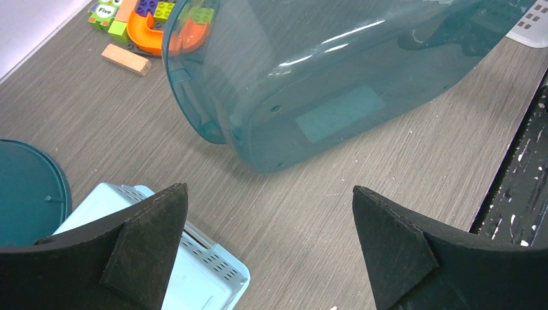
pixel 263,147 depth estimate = 27.2cm
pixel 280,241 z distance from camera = 36.7cm
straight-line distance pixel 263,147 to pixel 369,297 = 23.7cm
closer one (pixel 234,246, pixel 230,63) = Pixel 230,63
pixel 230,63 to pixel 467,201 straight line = 36.7cm
